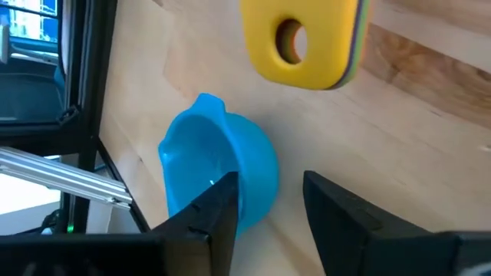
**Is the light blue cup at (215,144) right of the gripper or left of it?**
left

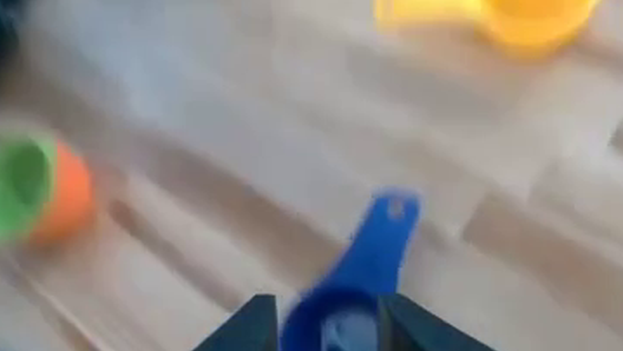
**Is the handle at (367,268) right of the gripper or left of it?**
right

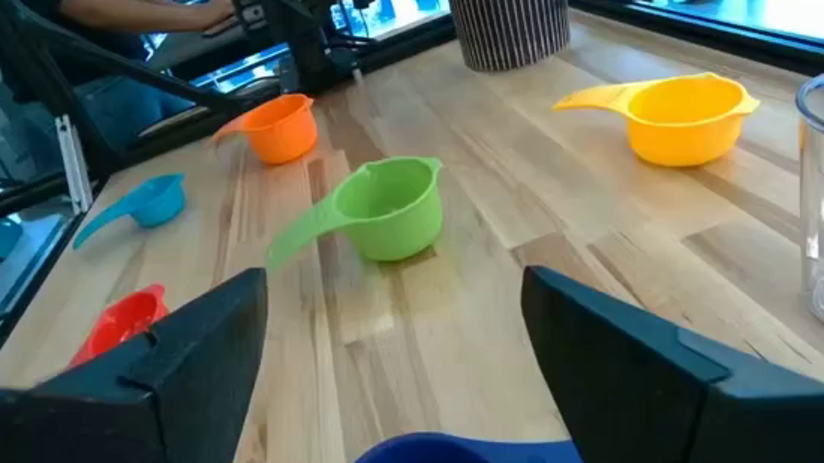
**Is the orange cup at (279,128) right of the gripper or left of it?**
left

